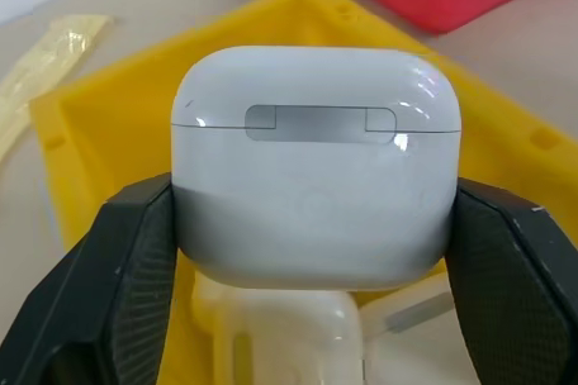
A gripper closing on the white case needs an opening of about 5.1 centimeters.
